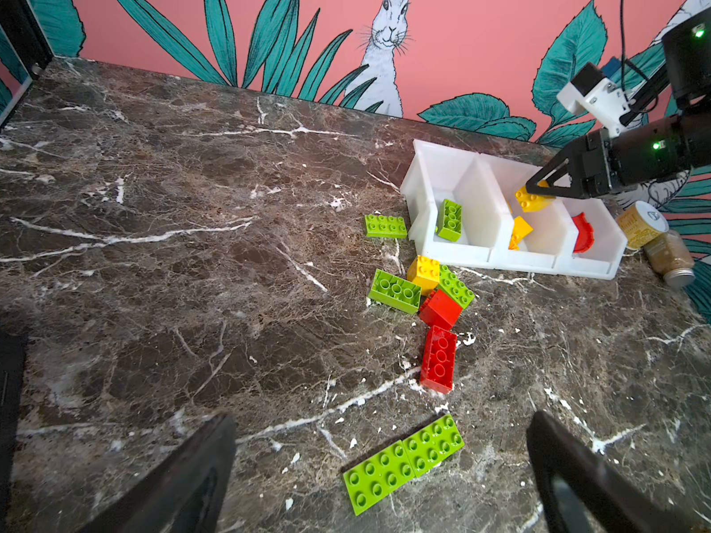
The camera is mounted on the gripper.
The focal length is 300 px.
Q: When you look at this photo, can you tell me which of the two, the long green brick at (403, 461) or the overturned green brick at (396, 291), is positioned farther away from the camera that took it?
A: It's the overturned green brick.
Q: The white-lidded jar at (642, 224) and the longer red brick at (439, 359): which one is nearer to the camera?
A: That's the longer red brick.
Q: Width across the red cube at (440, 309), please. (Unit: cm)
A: roughly 4.4 cm
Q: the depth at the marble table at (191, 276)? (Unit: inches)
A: Close to 13.1 in.
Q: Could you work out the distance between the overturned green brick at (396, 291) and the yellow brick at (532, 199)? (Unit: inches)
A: ~9.6 in
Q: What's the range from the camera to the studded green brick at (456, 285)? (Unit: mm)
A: About 424 mm from the camera.
